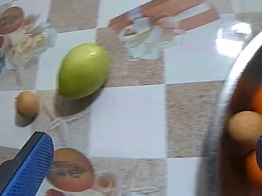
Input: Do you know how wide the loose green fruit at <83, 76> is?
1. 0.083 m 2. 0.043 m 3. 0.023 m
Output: 2. 0.043 m
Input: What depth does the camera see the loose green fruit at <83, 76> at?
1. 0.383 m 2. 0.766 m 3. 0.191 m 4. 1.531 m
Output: 3. 0.191 m
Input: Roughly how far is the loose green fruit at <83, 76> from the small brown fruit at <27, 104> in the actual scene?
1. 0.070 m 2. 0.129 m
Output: 1. 0.070 m
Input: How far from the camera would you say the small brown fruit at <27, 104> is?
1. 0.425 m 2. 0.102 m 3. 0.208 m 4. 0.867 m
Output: 3. 0.208 m
